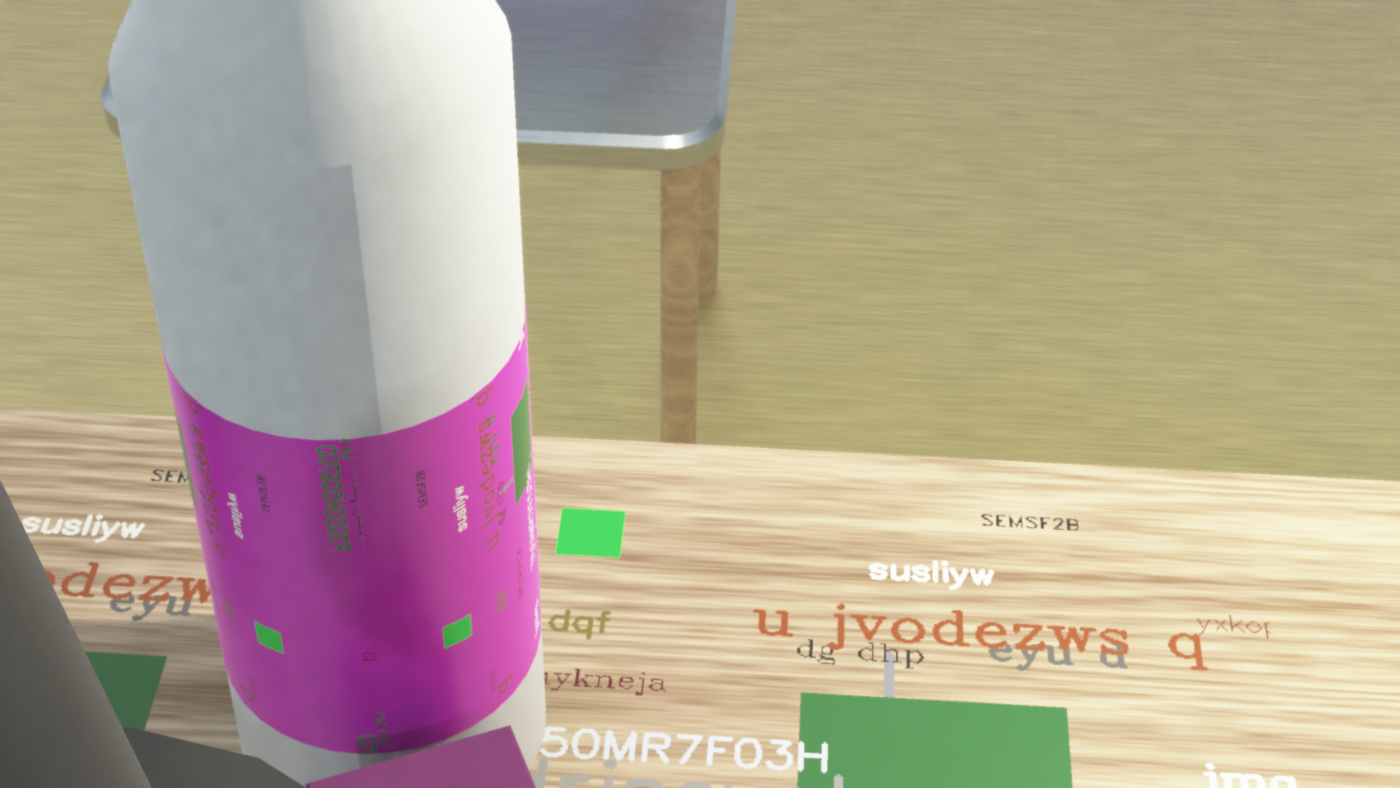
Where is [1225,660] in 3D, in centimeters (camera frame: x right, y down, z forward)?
(15.7, 8.0, 67.8)

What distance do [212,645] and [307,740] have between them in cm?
9.1

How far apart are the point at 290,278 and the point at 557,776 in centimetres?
21.1

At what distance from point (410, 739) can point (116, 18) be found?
2.02 metres

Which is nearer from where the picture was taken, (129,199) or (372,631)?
(372,631)

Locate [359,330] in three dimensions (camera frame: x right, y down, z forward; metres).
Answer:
(-0.075, -0.014, 0.499)

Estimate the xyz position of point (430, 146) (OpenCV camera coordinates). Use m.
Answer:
(-0.057, -0.052, 0.477)

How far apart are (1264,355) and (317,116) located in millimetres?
1730

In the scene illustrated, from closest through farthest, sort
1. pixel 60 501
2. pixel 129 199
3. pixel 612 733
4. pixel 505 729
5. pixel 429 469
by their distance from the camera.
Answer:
pixel 429 469 < pixel 505 729 < pixel 612 733 < pixel 60 501 < pixel 129 199

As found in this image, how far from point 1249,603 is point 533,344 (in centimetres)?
143.1

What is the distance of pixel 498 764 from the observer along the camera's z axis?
578 mm

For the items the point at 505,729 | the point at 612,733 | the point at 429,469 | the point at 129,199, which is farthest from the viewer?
the point at 129,199

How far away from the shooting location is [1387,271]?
2.18m

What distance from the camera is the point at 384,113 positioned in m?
0.47

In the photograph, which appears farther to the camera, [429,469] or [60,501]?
[60,501]

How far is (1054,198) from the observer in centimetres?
225.7

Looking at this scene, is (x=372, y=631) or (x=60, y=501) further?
(x=60, y=501)

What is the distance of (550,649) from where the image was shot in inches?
26.69

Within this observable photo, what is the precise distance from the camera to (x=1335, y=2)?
252.6 cm

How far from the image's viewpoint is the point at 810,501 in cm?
72.5

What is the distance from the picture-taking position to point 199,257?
491 mm

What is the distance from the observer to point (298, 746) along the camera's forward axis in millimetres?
603

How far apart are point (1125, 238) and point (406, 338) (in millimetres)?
1778
